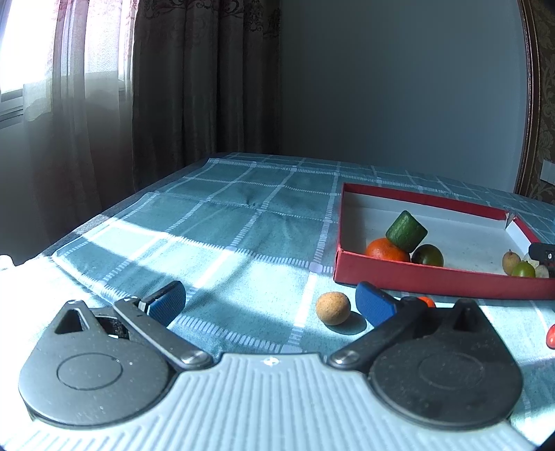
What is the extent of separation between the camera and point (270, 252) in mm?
271

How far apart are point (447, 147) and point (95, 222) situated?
129.0cm

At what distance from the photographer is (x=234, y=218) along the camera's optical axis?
1.103 ft

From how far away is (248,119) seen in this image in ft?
3.828

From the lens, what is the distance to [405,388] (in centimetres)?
4.1

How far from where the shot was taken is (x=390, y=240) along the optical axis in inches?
8.58

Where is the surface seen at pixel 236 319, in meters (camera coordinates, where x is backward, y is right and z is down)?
(-0.183, -0.027, 0.074)

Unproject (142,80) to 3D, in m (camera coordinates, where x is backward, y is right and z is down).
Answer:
(-0.656, -0.407, -0.442)

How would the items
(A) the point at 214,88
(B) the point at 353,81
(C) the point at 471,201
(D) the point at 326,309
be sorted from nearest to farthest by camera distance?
1. (D) the point at 326,309
2. (C) the point at 471,201
3. (A) the point at 214,88
4. (B) the point at 353,81

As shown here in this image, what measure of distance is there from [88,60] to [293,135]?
1.050 metres

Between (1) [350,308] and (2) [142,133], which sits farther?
(2) [142,133]

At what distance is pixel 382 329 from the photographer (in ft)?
0.235

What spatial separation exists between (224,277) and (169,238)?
102 millimetres

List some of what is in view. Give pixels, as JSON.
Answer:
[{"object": "bright window", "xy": [21, 45]}]

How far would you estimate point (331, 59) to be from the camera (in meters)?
1.068

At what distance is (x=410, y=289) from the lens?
20.7 centimetres

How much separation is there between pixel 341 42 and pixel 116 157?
110.4 centimetres

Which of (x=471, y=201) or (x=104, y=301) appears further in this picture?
(x=471, y=201)
